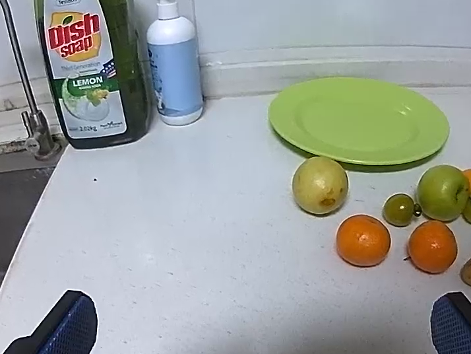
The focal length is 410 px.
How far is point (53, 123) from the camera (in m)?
0.492
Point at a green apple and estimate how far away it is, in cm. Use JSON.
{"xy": [442, 193], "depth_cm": 32.1}
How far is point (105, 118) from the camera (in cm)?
44.2
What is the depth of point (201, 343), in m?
0.255
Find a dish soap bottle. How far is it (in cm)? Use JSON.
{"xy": [83, 6], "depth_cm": 36.4}
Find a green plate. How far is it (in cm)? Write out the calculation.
Position in the image: (347, 119)
Edge pixels: (269, 110), (448, 132)
Size in the image = √((448 - 269)² + (132 - 110)²) = 180 px
Real size ≈ 21.7 cm
Depth = focal length · real size / size in the image = 410 · 21.7 / 180 = 49.4 cm
